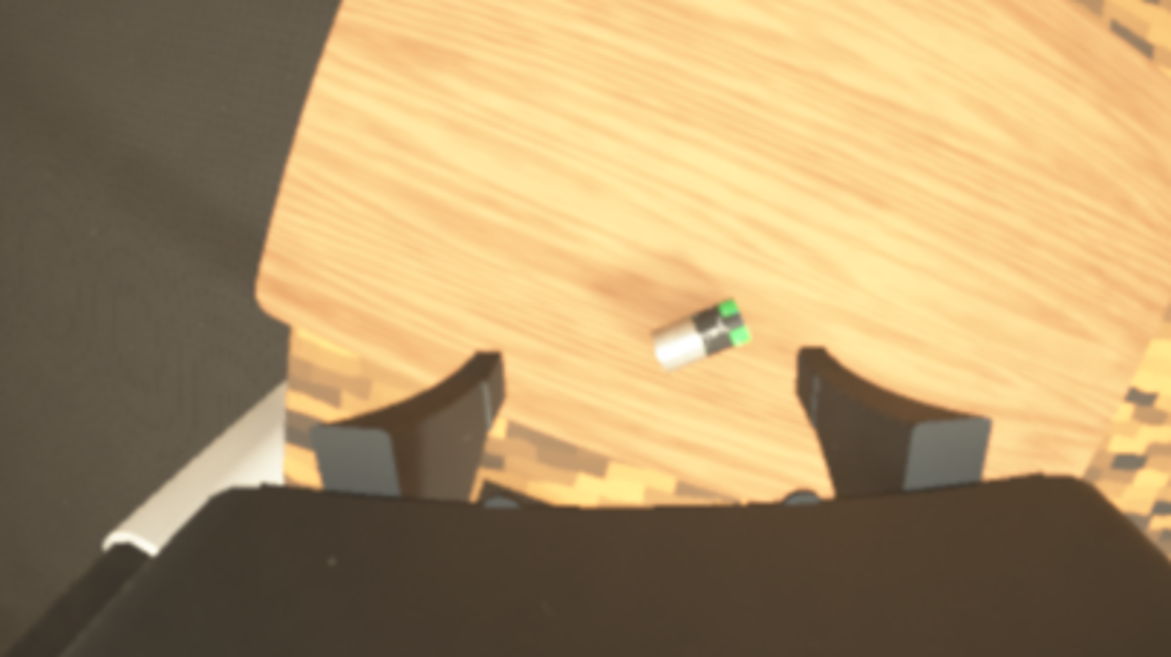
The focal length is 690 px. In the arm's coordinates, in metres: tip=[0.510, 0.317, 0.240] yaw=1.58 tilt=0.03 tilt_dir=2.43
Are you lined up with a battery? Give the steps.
Battery: at (699, 335)
Spot straight below the gripper: (639, 210)
Error right in the image ≈ 0.030 m
Error up in the image ≈ -0.064 m
Image right, in the arm's axes = (cos(yaw), sin(yaw)) = (cos(1.58), sin(1.58)) = (-0.009, 1.000)
Image up, in the arm's axes = (-sin(yaw), cos(yaw)) = (-1.000, -0.009)
Move = error right × image right + error up × image up = 0.030 × (-0.009, 1.000) + (-0.064) × (-1.000, -0.009) = (0.064, 0.031) m
Target = tip + move = (0.510, 0.317) + (0.064, 0.031) = (0.574, 0.348) m
Length of the move = √(0.064² + 0.031²) = 0.071 m
Lined up (within 0.02 m)? 0.071 ≥ 0.02, so no
